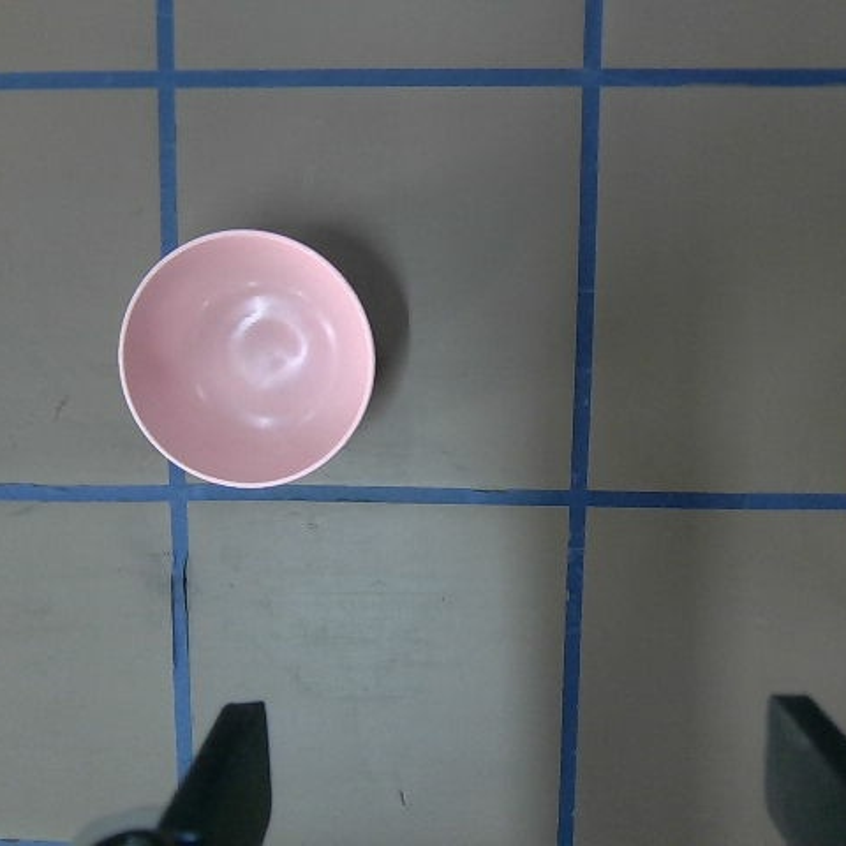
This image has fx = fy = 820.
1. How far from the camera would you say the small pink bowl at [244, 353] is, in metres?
Maybe 0.472 m.
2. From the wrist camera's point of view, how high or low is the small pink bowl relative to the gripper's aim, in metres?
Shift 0.064 m up to line up.
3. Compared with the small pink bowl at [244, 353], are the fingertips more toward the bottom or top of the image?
The fingertips are nearer the bottom of the image than the small pink bowl at [244, 353].
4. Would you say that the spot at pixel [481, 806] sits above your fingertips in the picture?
No.
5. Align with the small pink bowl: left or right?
Left for the small pink bowl.
